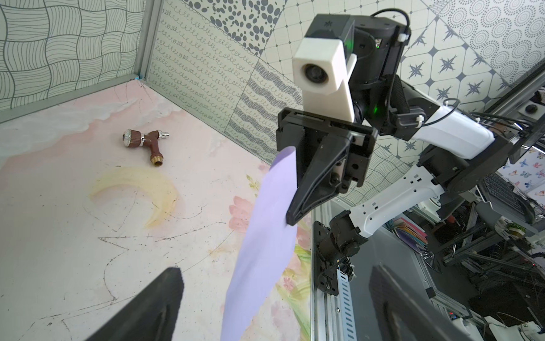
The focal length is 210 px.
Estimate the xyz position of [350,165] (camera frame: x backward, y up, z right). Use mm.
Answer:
(-207, 5, 79)

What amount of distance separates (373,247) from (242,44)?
797mm

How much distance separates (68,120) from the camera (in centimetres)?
46.3

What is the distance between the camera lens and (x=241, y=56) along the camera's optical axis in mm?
659

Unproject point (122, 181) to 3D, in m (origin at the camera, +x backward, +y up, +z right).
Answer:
(-0.443, -0.021, -0.313)

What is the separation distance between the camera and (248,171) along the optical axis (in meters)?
0.680

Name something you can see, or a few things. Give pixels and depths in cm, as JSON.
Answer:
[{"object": "brown tap fitting", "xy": [148, 142], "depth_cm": 51.5}, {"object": "paper", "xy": [265, 237], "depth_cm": 14.9}]

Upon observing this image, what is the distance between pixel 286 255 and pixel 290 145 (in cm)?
9.3

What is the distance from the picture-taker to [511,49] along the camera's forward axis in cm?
53.7

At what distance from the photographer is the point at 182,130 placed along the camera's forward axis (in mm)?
637

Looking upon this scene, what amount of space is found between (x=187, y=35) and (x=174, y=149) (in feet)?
1.182

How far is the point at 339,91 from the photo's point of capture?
0.169 metres

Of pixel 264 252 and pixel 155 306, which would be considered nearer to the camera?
pixel 155 306

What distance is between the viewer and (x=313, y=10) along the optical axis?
0.561m

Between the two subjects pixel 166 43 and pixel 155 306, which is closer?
pixel 155 306

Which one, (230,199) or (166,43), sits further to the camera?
(166,43)

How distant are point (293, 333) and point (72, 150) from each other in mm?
567

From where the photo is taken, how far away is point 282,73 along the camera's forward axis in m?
0.662
